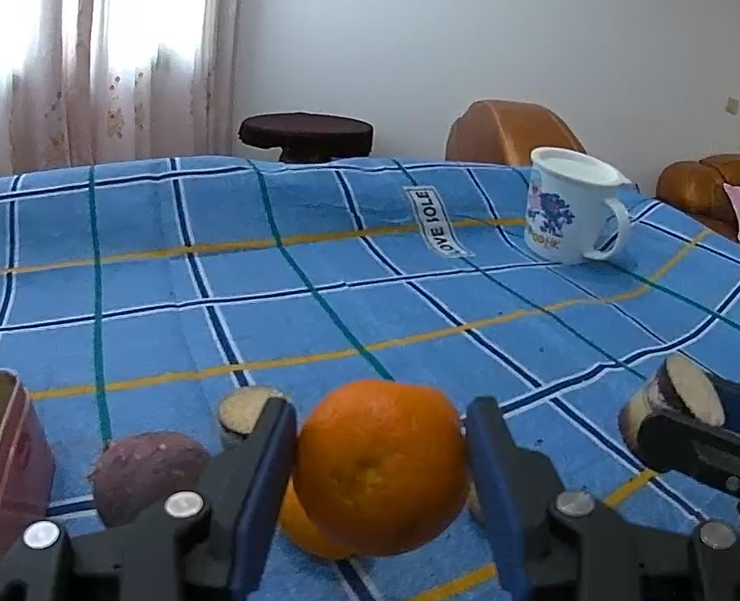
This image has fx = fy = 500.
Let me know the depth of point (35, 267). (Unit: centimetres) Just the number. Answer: 32.8
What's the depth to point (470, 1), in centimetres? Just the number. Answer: 213.0
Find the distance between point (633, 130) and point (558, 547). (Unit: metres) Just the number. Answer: 2.837
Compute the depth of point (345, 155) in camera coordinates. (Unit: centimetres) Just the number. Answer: 208.4
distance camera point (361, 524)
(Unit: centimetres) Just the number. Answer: 10.9
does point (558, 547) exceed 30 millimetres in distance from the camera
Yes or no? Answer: Yes
